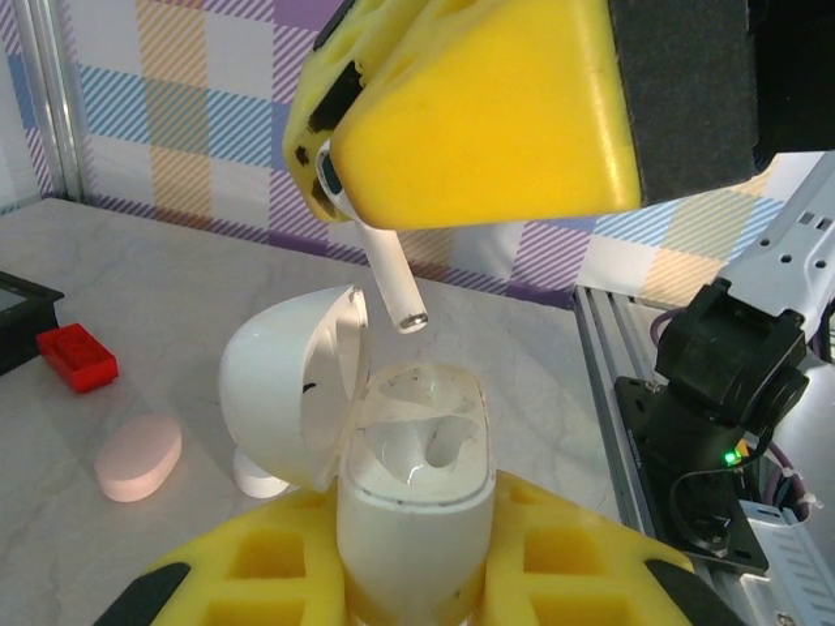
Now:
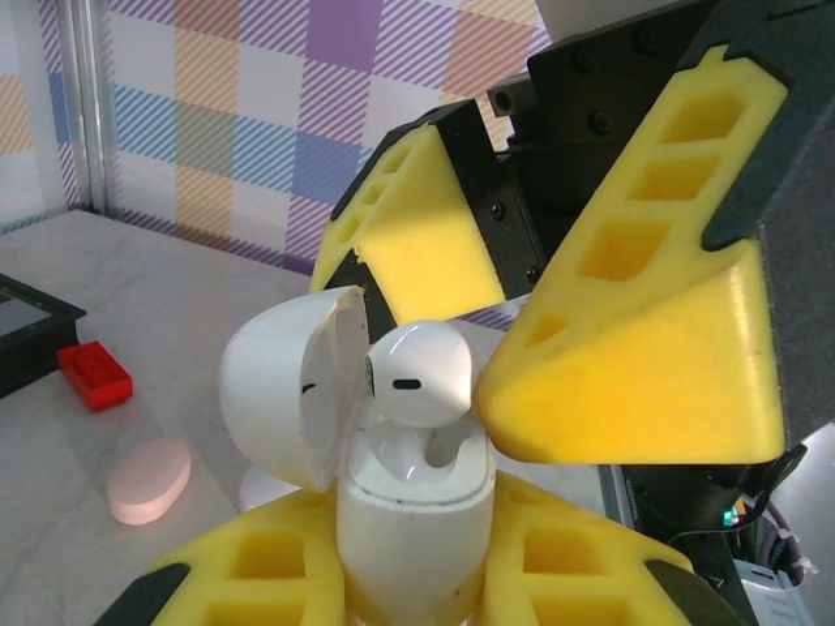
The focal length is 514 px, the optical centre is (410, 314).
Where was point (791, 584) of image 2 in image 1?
[797, 520]
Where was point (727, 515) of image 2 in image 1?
[730, 458]
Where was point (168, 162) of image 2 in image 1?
[142, 143]
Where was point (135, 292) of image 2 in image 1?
[115, 275]
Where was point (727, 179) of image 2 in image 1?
out of view
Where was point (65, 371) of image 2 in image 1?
[47, 355]
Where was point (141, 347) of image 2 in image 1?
[125, 328]
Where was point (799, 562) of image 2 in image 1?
[804, 499]
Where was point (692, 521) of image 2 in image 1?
[695, 464]
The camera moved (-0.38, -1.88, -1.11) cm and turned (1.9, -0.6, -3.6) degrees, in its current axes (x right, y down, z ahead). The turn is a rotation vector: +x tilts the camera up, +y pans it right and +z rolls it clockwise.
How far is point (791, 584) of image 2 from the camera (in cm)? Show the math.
Match in image 1: (797, 520)
Lens distortion: small
With the camera's turn undone = (797, 520) rotated by (-1.9, 0.6, 3.6) degrees = (797, 567)
Parallax in y = 567 - 584 = -17 px
Pixels from centre = 567 - 314 = 253 px
Depth = (focal length * move down - pixels from centre * move ahead) / parallax = (514 * (-1.88) - 253 * (-1.11)) / (-17) = (-966.32 - (-280.83)) / (-17) = -685.49 / (-17) = 40.3 cm
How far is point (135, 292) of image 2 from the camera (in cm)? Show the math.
Match in image 1: (115, 275)
Lens distortion: small
With the camera's turn undone = (115, 275) rotated by (-1.9, 0.6, 3.6) degrees = (125, 274)
Parallax in y = 274 - 292 = -18 px
Pixels from centre = 274 - 314 = -40 px
Depth = (focal length * move down - pixels from centre * move ahead) / parallax = (514 * (-1.88) - (-40) * (-1.11)) / (-18) = (-966.32 - 44.4) / (-18) = -1010.72 / (-18) = 56.2 cm
